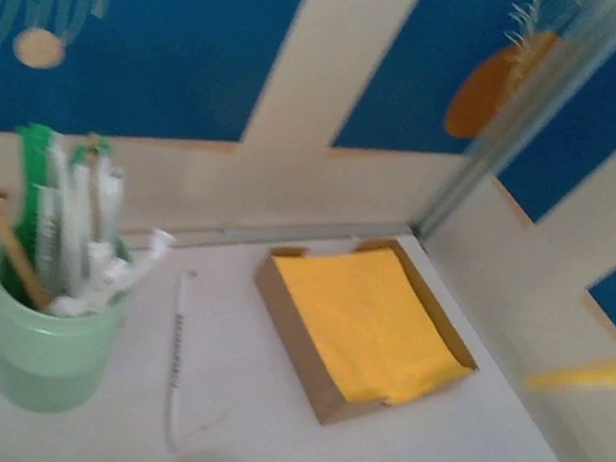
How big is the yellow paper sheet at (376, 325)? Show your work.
Real size ≈ 19.9 cm
Edges: (341, 254), (412, 397)
Apparent size = √((412 − 341)² + (397 − 254)²) = 160 px
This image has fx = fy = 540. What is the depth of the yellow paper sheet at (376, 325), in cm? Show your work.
Depth = focal length × real size ÷ apparent size = 540 × 19.9 ÷ 160 = 67.2 cm
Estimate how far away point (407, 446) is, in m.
0.611
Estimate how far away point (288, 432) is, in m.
0.568
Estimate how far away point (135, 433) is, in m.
0.510
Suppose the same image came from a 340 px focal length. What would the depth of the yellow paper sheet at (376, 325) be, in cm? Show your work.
Depth = focal length × real size ÷ apparent size = 340 × 19.9 ÷ 160 = 42.3 cm
